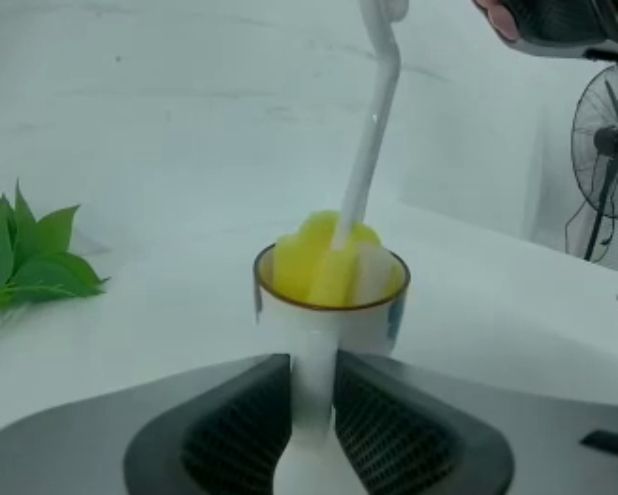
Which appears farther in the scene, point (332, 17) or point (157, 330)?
point (332, 17)

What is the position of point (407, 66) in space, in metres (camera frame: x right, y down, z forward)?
(0.218, -0.393, 0.529)

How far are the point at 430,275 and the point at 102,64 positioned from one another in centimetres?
50.2

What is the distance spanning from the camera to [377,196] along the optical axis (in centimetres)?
60.7

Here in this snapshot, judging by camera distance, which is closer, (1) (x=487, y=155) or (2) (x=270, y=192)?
(2) (x=270, y=192)

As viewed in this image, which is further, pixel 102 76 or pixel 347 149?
pixel 347 149

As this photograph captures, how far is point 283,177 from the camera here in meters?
0.47

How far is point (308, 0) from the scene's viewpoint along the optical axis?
0.37 meters

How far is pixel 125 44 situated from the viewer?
27.1cm

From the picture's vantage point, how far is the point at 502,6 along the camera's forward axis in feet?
0.29

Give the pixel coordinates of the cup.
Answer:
[366,326]

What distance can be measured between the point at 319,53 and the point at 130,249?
434 mm

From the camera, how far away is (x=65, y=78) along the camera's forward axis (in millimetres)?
248

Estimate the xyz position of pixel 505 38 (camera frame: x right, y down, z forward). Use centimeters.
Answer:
(10.3, -10.6, 10.6)

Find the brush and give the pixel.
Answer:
(381, 98)

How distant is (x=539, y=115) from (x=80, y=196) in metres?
1.79

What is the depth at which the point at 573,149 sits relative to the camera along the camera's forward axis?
4.406ft

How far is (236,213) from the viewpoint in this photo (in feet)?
1.45

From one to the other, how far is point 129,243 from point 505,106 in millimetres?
1234
